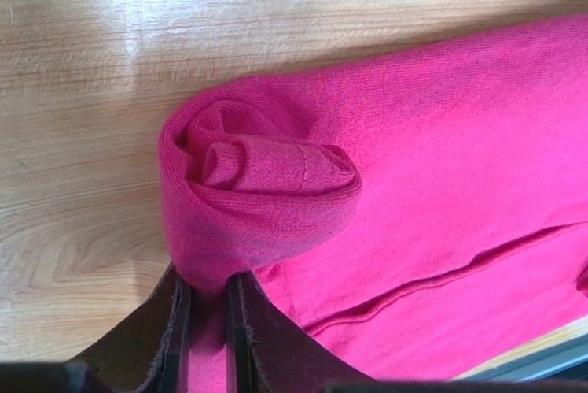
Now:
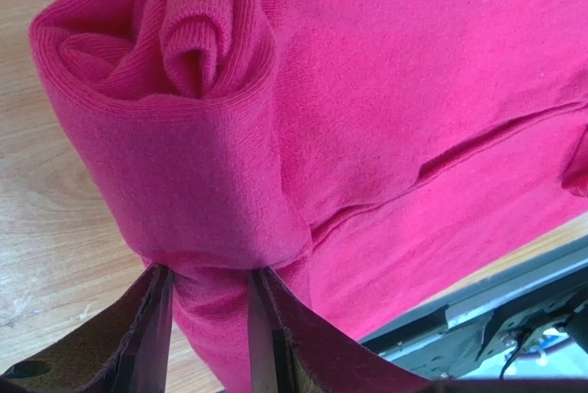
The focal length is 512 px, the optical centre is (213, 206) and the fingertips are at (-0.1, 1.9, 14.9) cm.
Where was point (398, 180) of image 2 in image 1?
[457, 264]
